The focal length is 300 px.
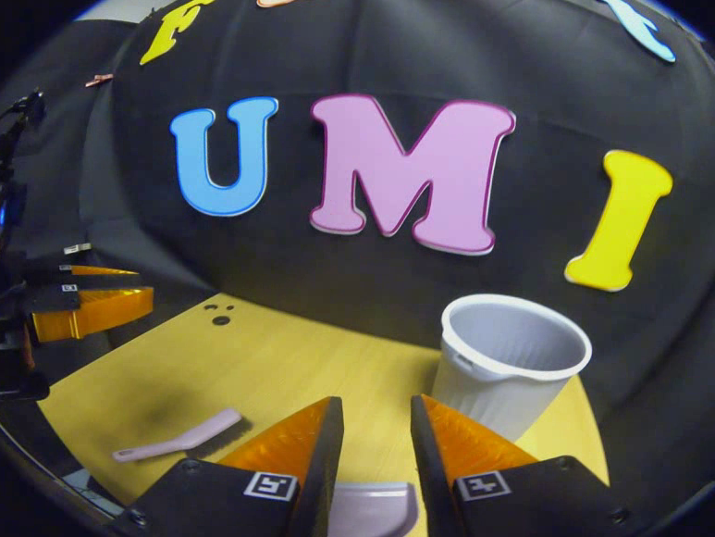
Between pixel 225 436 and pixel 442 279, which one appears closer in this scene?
pixel 225 436

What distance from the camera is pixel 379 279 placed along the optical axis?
0.661 m

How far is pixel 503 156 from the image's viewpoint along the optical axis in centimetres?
42.6

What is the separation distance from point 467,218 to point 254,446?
516 millimetres

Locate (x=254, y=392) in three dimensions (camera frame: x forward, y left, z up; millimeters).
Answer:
(567, 228, -302)

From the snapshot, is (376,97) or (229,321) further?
(229,321)

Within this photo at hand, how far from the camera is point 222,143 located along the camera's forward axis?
0.586 m

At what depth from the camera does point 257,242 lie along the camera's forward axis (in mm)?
727

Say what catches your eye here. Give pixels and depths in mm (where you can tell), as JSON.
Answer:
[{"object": "dustpan", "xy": [370, 512]}, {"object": "garbage bin", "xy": [509, 364]}, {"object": "desktop", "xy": [227, 368], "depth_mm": 632}]

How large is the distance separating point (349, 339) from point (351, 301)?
135 millimetres

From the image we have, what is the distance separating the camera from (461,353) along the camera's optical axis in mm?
358

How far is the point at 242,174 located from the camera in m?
0.613

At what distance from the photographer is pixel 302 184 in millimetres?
599

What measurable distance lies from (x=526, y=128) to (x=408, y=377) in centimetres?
63.2

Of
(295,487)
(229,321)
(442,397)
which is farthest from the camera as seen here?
(229,321)

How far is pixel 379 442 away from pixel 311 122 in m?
0.697

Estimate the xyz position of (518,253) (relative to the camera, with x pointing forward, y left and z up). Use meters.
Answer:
(0.507, -0.307, 0.035)

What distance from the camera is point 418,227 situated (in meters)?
0.554
